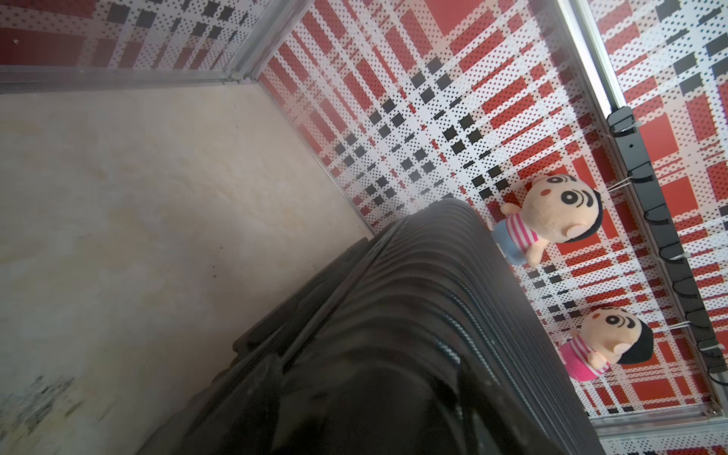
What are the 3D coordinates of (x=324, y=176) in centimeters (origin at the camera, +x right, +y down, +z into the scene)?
(-8.5, -9.0, 50.8)

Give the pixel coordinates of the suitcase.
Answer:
[413, 314]

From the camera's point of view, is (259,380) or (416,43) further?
(416,43)

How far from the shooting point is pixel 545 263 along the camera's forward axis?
0.56 m

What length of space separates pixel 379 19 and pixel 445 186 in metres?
0.31

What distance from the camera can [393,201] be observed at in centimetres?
58.6

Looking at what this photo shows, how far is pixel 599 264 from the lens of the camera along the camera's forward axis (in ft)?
1.70

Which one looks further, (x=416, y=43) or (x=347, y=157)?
(x=347, y=157)

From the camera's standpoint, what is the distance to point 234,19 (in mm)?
386

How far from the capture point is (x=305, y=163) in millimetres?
477

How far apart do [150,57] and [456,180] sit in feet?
1.71

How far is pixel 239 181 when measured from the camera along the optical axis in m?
0.33

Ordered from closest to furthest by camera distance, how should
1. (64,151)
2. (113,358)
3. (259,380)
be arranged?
(259,380), (113,358), (64,151)

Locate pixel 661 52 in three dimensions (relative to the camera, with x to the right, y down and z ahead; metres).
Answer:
(0.411, -0.226, 0.355)

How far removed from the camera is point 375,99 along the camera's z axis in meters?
0.49

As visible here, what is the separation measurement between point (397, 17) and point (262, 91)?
0.865 ft

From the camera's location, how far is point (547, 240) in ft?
1.41

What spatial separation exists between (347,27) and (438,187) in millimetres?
327
